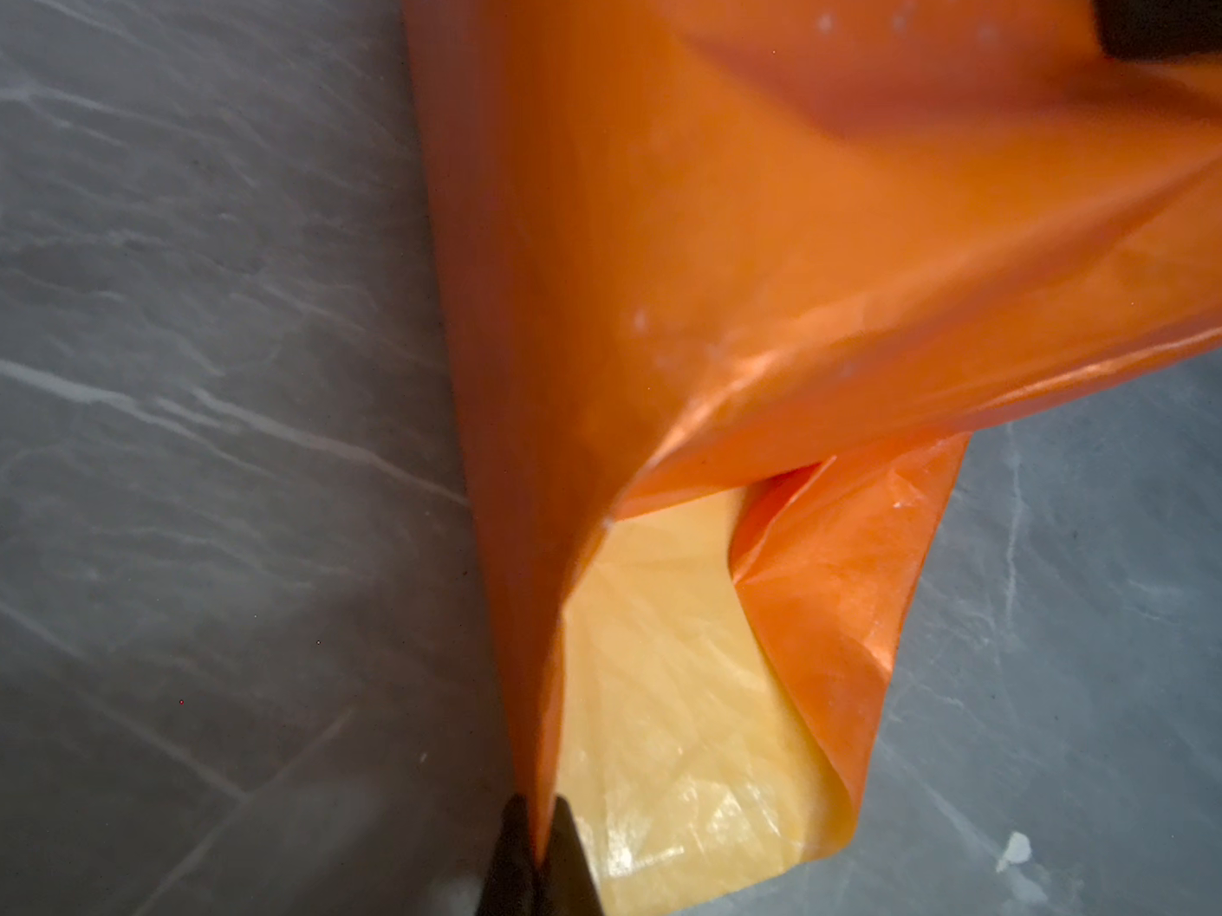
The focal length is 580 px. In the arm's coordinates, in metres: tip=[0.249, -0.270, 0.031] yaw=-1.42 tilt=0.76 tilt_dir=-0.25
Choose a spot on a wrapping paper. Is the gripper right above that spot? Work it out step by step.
Wrapping paper: at (816, 224)
Where the gripper would land: (513, 803)
Gap right in the picture ≈ 0.003 m
Gap up in the picture ≈ 0.062 m
Picture right, in the arm's axes = (cos(yaw), sin(yaw)) = (cos(-1.42), sin(-1.42)) = (0.150, -0.989)
Picture up, in the arm's axes = (-sin(yaw), cos(yaw)) = (0.989, 0.150)
Move = gap right · picture right + gap up · picture up = 0.003 · (0.150, -0.989) + 0.062 · (0.989, 0.150) = (0.062, 0.006) m
Target = tip + move = (0.249, -0.270) + (0.062, 0.006) = (0.311, -0.264) m
Distance to move = √(0.062² + 0.006²) = 0.062 m
Lined up (within 0.02 m)? 0.062 ≥ 0.02, so no
